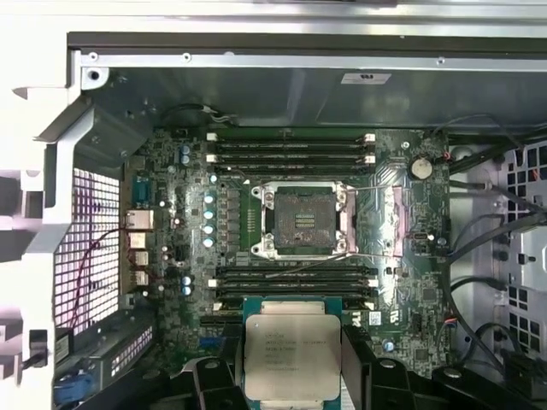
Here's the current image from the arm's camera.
(1) From the camera's point of view, how much farther is the spot at x=14, y=90 than the cpu near x=291, y=354? (Unit: inches) Return JSON.
Solution: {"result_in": 1.3}
